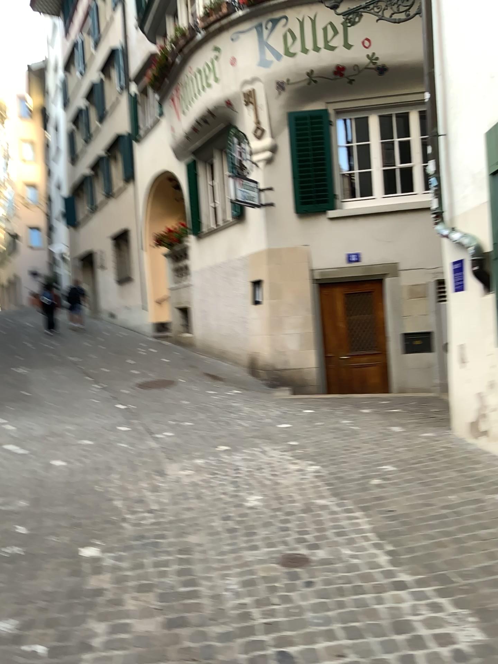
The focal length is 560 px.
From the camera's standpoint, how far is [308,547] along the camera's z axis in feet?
9.81

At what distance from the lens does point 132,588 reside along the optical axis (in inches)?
106

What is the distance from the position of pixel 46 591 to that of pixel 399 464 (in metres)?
2.72

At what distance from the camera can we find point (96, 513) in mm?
3654

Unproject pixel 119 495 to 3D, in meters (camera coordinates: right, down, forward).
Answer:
(-0.92, 1.22, 3.97)

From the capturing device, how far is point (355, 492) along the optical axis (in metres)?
3.77

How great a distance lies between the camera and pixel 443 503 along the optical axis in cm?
344

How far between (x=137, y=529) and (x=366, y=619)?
1.59m

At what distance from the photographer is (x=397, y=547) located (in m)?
2.89

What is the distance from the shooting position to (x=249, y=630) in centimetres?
233

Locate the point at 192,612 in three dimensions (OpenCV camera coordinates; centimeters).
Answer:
(-25, 128, 247)

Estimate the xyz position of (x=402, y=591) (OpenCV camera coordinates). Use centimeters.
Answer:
(69, 119, 247)

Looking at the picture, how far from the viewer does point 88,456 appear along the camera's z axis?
4801 mm

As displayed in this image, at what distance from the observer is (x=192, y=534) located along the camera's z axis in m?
3.27
